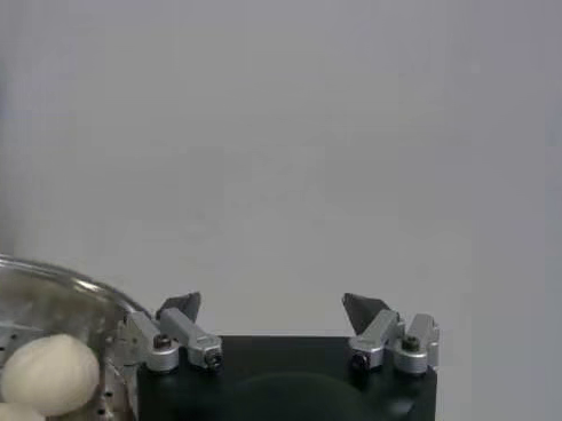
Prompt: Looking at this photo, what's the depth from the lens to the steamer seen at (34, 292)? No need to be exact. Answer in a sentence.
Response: From the lens, the steamer seen at (34, 292) is about 0.38m away.

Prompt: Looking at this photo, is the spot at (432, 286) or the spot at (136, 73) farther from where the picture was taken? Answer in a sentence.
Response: Depth comparison of the spot at (432, 286) and the spot at (136, 73): the farther is the spot at (136, 73).

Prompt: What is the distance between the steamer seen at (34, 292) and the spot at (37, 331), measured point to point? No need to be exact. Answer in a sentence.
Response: The 3D distance between the steamer seen at (34, 292) and the spot at (37, 331) comes to 0.04m.

